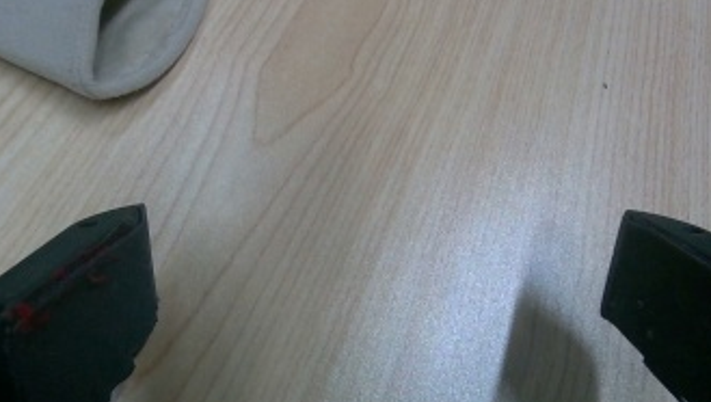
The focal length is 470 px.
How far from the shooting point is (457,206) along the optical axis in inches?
4.48

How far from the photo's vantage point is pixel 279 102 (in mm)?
122

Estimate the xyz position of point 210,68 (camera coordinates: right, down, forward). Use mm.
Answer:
(-39, -36, 124)

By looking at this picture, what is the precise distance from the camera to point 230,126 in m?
0.12

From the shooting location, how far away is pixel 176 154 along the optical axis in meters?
0.11

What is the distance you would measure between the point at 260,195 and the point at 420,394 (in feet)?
0.18

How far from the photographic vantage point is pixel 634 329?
3.24 inches

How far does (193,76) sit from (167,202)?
37mm

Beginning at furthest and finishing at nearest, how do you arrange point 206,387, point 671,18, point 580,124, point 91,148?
point 671,18, point 580,124, point 91,148, point 206,387

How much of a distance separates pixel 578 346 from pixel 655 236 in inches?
1.40

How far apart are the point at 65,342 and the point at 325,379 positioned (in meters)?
0.05

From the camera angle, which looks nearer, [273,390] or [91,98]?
[273,390]

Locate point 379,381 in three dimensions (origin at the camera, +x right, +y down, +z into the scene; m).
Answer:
(0.005, 0.036, 0.093)

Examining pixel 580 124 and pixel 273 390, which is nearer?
pixel 273 390

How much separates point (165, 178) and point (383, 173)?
5.2 centimetres

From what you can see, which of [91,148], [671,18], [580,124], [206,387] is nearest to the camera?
[206,387]

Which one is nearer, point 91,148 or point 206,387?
point 206,387

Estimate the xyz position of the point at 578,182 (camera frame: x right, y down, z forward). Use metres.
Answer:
(0.056, -0.005, 0.122)

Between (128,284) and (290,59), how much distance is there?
8.0 centimetres

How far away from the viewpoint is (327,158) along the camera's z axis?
0.379 feet

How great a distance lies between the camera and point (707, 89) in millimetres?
143

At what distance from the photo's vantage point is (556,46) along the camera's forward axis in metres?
0.14

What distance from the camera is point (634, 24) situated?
0.15m
